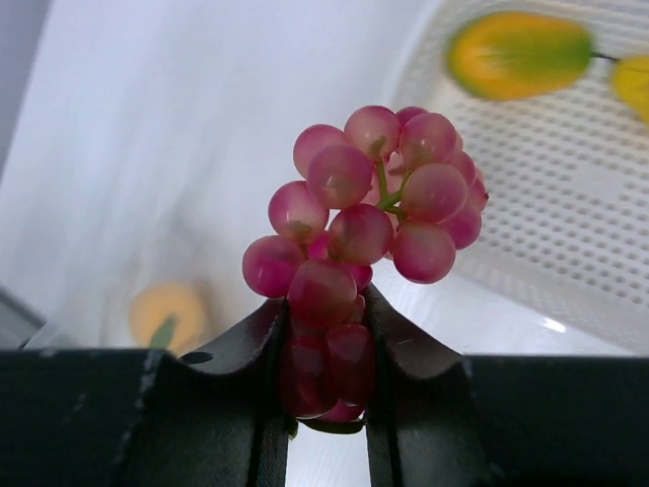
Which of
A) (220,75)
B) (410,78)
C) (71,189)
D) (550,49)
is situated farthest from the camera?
(71,189)

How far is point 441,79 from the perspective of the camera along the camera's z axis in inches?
14.25

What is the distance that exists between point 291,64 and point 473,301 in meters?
0.301

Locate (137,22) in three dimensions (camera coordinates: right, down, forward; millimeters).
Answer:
(-232, -270, 473)

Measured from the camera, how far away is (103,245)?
0.511 meters

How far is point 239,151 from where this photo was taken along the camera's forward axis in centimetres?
43.9

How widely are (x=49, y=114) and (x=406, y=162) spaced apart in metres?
0.589

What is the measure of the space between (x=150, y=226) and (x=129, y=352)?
492 mm

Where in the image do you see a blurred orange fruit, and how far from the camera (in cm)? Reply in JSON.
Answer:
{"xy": [167, 312], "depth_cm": 46.8}

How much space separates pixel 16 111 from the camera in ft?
1.809

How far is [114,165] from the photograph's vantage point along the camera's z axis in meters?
0.498

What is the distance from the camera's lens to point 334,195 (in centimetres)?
11.7

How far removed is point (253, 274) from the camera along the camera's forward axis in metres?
0.123

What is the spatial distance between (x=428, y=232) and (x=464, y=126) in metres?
0.280

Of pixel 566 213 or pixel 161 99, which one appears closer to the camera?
pixel 566 213

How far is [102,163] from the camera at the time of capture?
50.4 centimetres

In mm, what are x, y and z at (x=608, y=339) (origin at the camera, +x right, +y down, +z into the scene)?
(239, 80, 335)

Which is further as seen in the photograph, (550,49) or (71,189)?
(71,189)
